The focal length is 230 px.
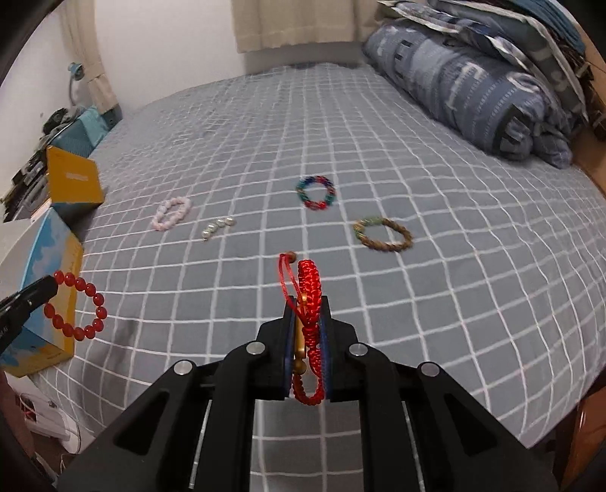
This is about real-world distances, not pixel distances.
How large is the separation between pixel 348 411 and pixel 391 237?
0.19 meters

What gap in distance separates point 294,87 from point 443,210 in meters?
0.77

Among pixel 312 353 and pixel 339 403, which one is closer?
pixel 312 353

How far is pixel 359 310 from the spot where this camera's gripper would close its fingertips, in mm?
93

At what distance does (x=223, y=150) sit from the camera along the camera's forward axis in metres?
0.46

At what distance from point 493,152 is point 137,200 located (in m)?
0.78

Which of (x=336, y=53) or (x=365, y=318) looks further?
(x=336, y=53)

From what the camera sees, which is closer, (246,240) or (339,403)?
(339,403)

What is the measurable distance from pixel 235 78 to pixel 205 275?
1.10 meters

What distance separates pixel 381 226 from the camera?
269 millimetres

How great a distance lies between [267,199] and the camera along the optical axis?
0.32 m

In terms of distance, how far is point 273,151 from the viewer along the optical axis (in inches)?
16.83

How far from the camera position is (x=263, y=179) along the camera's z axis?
0.36 metres

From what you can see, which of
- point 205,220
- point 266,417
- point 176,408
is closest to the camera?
point 176,408

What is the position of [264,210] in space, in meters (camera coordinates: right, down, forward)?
(-0.060, -0.047, 0.304)

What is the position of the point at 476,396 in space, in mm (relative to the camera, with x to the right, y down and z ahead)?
(145, 131, 132)

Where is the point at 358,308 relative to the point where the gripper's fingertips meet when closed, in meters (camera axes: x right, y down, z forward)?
(0.044, 0.021, 0.079)

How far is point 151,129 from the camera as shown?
723mm

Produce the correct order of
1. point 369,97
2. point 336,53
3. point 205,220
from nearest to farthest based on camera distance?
point 205,220
point 369,97
point 336,53

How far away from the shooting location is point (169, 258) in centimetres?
26.4

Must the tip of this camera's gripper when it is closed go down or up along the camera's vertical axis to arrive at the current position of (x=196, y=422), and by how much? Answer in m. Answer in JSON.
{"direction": "down", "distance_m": 0.016}

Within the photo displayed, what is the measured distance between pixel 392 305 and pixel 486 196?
244mm

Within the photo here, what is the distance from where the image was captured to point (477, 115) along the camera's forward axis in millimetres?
345

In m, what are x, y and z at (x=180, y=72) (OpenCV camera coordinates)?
(-0.677, -0.911, 0.824)

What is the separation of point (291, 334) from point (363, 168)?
0.32m

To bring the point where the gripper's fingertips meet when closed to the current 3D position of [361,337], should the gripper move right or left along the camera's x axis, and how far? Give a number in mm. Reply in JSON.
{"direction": "right", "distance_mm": 44}

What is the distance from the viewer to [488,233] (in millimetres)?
239
